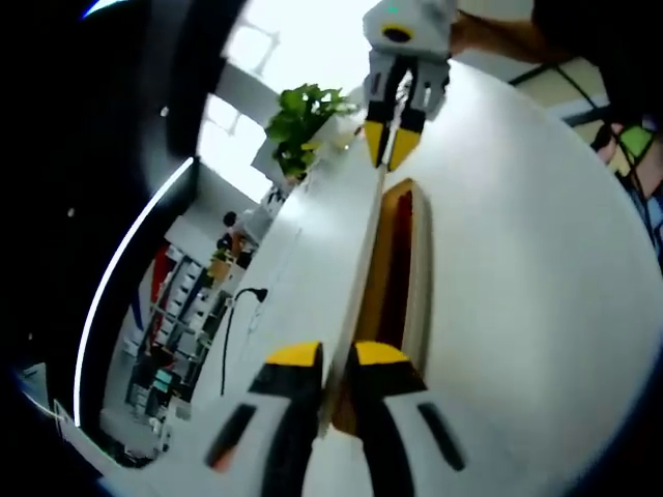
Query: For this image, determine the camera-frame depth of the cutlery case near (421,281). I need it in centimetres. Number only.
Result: 15.0
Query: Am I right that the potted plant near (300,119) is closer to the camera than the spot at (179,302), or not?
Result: yes
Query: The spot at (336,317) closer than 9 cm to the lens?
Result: no
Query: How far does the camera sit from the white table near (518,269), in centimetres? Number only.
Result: 9.7
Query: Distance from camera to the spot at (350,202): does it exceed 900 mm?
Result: no
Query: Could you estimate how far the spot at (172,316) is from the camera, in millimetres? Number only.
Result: 3376
